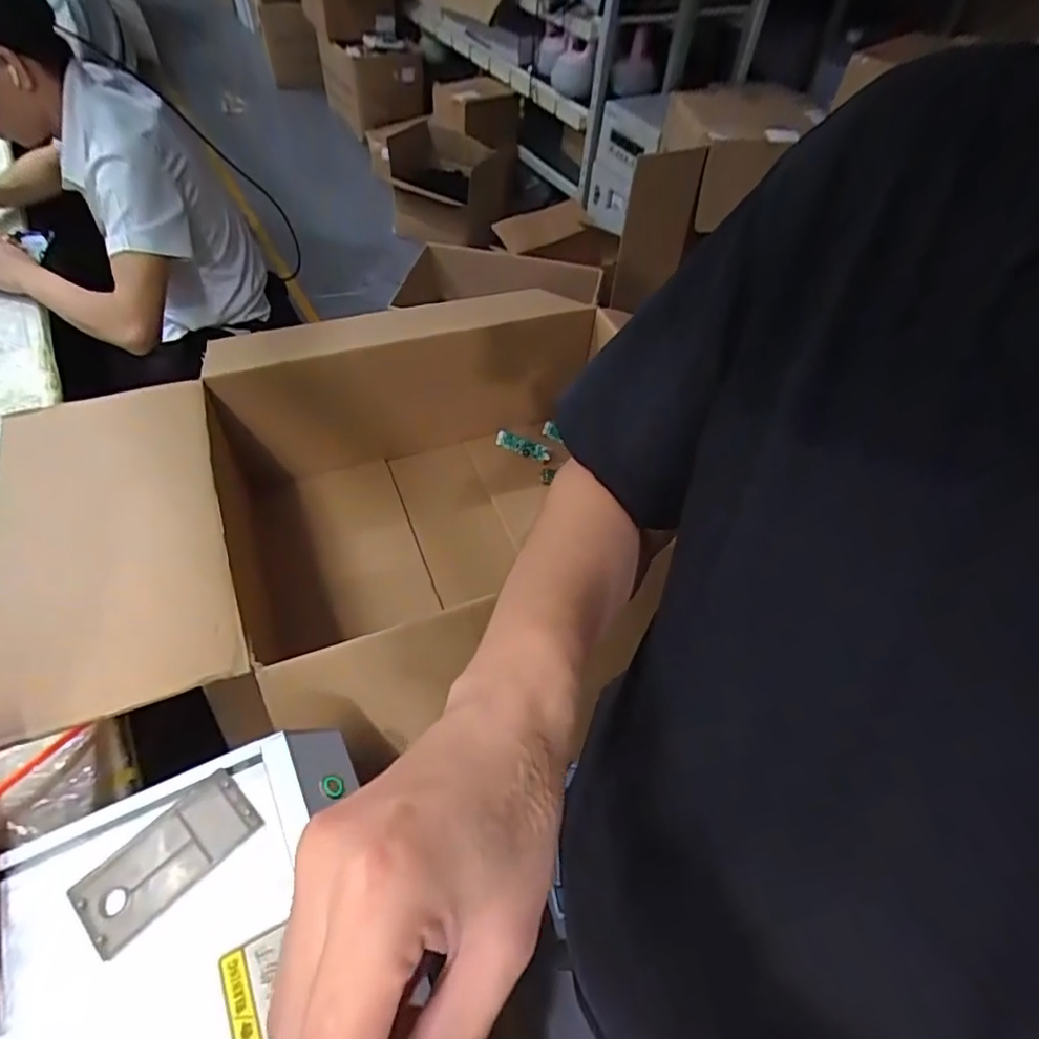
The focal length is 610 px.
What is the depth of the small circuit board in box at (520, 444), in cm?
107.4
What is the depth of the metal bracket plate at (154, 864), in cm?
44.9
